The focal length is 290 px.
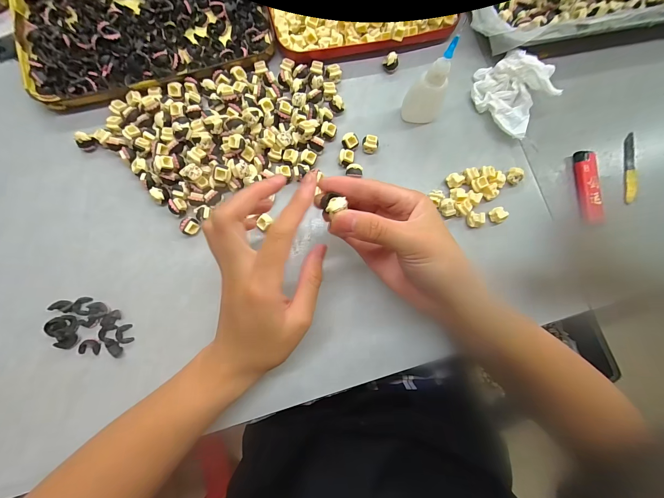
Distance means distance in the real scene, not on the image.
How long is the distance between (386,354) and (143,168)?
28.3cm

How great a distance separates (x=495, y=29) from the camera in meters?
0.296

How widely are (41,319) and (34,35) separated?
0.278 meters

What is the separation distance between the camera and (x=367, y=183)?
203mm

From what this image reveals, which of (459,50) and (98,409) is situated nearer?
(98,409)

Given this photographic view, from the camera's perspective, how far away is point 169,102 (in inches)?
11.08

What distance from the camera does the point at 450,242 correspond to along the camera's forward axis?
204 millimetres

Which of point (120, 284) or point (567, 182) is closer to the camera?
point (120, 284)

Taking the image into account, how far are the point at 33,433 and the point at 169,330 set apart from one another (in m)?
0.131

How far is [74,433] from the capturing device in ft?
0.791

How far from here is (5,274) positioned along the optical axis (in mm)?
260

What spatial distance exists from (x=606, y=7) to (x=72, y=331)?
0.620 meters

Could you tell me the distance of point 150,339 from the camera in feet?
0.841

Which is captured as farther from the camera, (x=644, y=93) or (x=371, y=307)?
(x=644, y=93)

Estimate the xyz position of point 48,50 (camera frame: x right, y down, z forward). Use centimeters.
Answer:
(-27.9, -19.5, 28.3)

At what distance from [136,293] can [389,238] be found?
234 millimetres

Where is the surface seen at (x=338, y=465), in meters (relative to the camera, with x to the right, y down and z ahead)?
(0.007, 0.218, 0.290)

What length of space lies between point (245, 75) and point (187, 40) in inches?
2.85

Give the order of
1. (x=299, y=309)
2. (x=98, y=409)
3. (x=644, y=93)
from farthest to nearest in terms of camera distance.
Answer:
(x=644, y=93)
(x=98, y=409)
(x=299, y=309)

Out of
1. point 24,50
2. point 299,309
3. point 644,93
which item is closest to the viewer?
point 299,309

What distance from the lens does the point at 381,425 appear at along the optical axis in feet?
1.106

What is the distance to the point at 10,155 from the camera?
0.279 m

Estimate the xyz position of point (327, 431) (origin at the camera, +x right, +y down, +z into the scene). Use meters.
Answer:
(-0.005, 0.210, 0.332)
